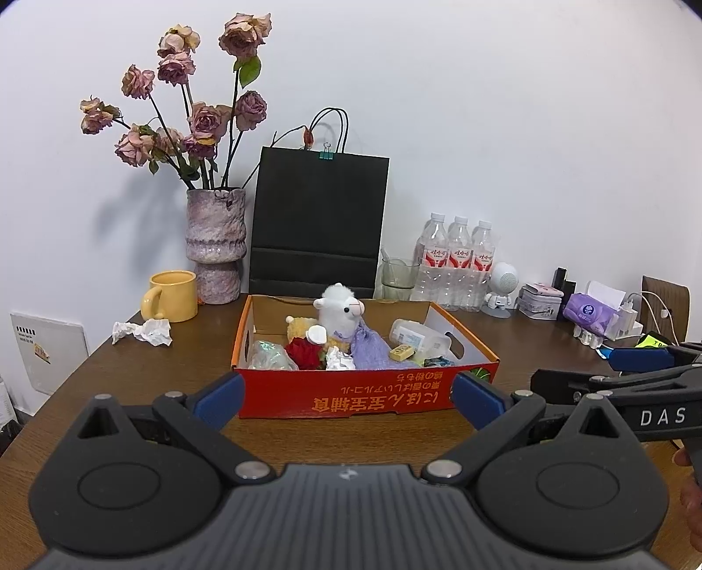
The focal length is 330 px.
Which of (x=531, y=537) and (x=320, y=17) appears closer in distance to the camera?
(x=531, y=537)

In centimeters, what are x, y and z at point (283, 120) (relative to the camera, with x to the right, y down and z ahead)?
(-14.6, -38.6, 64.4)

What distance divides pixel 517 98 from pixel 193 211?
82.5cm

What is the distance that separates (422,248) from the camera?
73.7 cm

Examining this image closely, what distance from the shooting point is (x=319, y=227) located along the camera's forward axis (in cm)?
62.7

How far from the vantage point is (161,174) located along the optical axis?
0.657m

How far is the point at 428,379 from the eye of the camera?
371 millimetres

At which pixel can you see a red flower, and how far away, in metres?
[304, 354], 0.431 metres

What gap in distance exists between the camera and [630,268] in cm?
85.1

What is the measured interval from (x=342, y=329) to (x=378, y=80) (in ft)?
1.868

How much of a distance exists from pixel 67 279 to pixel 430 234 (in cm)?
102.0

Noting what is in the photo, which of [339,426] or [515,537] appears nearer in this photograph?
[515,537]

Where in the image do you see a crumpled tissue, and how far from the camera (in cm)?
(143,331), 47.2 cm

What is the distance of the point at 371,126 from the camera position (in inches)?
26.29

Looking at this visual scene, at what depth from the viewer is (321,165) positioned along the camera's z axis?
59.6 centimetres

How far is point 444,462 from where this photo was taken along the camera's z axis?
0.201 feet

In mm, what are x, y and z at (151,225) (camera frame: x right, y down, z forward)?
(-488, -170, 692)

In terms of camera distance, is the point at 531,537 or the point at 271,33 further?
the point at 271,33

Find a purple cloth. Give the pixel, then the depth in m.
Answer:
[369,351], 0.429 m

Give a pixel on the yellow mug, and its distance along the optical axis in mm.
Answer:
(171,296), 534 mm

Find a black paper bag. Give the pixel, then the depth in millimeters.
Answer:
(318, 224), 625 millimeters

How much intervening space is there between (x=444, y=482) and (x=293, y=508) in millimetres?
29

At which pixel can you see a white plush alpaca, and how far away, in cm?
[340, 309], 43.9 cm
